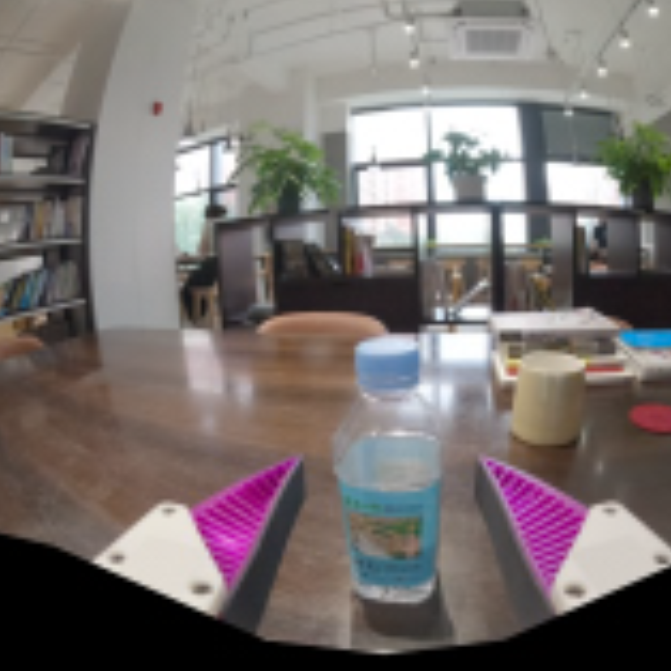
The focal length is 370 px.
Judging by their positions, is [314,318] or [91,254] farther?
[91,254]

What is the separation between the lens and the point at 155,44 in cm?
225.0

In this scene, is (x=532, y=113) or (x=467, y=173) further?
(x=532, y=113)

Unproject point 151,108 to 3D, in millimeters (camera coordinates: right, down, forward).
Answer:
(-1666, -1878, 2467)

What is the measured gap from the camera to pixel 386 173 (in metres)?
5.923

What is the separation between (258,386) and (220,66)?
232.31 inches

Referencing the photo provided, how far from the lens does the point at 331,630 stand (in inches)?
6.92

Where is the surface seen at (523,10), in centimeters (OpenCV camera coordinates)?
(158.7, -297.2, 204.9)

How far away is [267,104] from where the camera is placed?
5.611 metres

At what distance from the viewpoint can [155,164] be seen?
2.671 metres

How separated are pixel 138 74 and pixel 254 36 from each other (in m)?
2.482

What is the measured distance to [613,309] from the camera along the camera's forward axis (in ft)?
4.657

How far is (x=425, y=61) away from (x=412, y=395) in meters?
6.646

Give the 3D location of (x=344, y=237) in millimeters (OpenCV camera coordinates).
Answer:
(35, -480, 1793)

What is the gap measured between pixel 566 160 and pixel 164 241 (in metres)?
6.058

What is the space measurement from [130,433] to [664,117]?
6.644m

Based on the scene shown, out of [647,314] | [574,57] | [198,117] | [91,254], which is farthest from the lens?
[198,117]

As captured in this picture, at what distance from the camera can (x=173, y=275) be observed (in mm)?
3028

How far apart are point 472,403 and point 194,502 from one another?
0.386 m

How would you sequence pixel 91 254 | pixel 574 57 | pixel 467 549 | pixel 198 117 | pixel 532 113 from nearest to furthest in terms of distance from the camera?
pixel 467 549
pixel 91 254
pixel 574 57
pixel 532 113
pixel 198 117

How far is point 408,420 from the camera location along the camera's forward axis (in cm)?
17.1

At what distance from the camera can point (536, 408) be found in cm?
35.7

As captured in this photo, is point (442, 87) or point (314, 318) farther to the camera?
point (442, 87)
